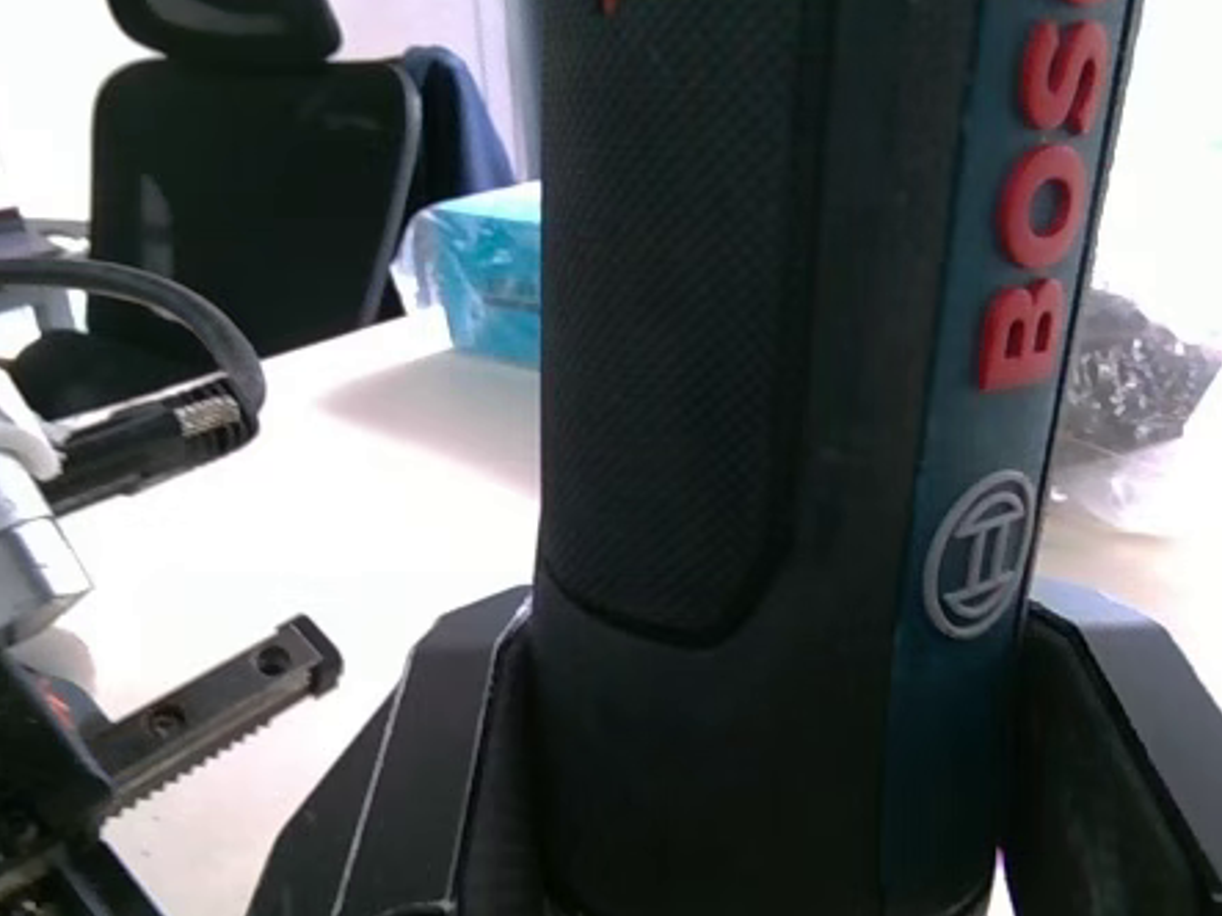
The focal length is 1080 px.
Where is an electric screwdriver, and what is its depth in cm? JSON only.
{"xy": [831, 122], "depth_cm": 5.8}
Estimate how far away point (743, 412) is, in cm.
6.4
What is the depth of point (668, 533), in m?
0.068
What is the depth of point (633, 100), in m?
0.062
